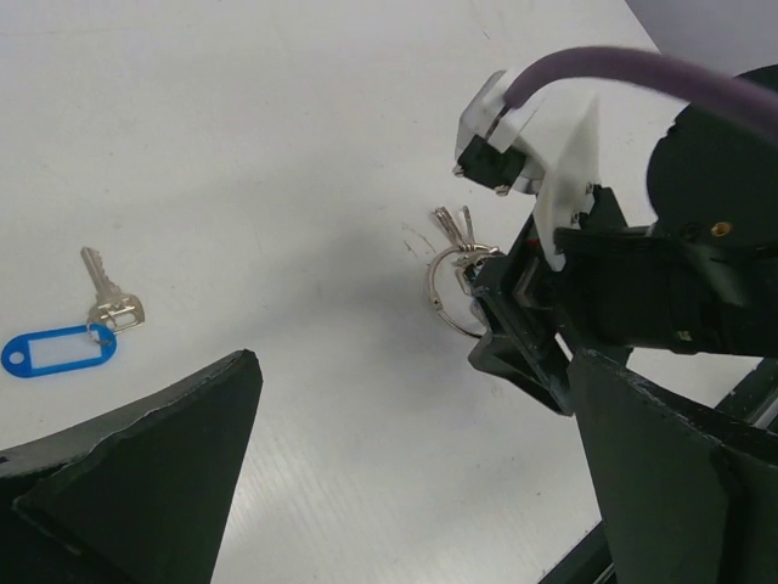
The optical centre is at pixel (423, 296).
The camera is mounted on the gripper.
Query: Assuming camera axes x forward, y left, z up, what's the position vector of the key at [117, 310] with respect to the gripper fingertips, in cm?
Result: (13.3, 16.2, 1.1)
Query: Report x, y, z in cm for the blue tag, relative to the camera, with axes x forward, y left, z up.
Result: (25.9, 19.6, -2.3)
